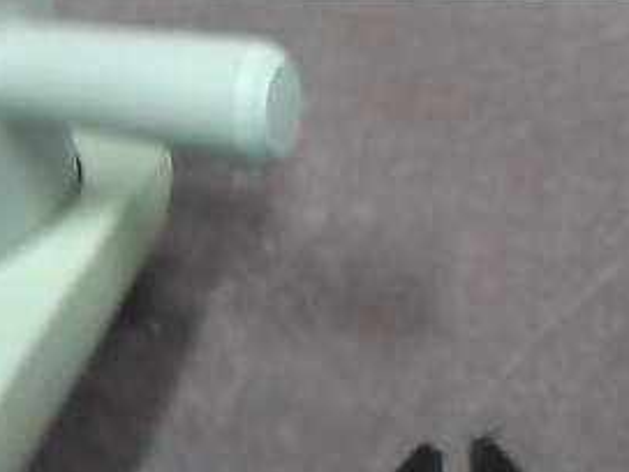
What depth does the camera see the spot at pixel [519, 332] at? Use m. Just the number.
0.37
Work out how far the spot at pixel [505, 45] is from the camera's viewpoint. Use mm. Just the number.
623
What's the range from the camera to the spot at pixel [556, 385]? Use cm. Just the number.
34
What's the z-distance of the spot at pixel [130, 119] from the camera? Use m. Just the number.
0.29
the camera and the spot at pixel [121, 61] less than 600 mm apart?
yes
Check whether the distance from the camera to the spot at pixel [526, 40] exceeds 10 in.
yes
